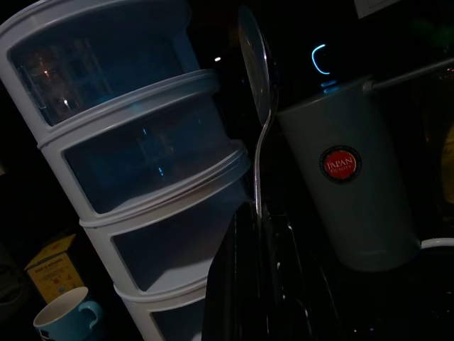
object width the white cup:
4 in
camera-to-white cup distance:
14 in
